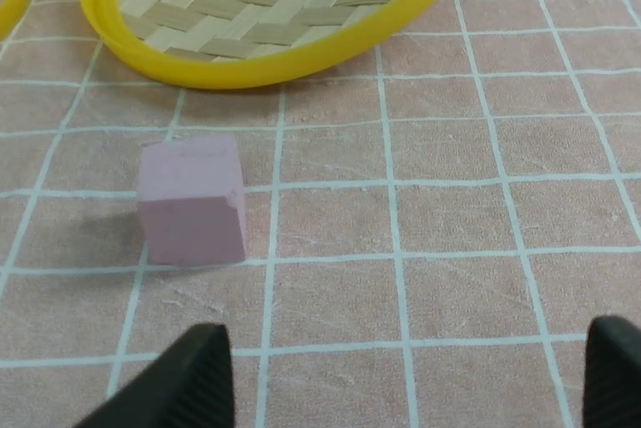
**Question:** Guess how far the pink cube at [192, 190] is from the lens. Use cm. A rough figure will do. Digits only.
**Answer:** 26

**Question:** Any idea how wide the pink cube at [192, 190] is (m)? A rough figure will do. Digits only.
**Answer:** 0.04

